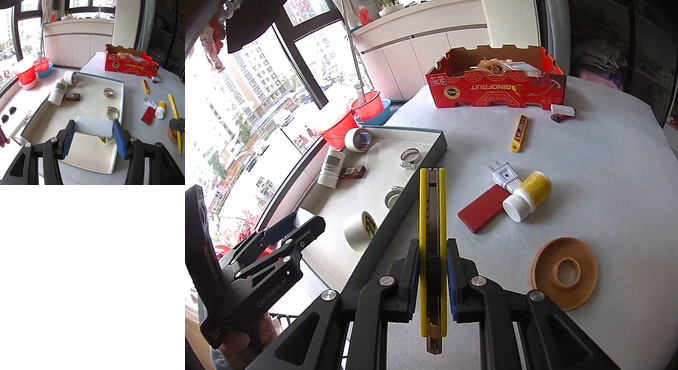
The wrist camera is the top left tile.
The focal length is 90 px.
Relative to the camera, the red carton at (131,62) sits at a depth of 0.387 m.
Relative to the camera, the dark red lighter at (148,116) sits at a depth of 0.233 m.
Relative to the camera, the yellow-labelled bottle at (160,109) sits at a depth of 0.224 m.
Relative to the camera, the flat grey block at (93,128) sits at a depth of 0.108 m.
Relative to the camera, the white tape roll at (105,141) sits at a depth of 0.174 m.
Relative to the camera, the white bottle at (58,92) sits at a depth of 0.234 m.
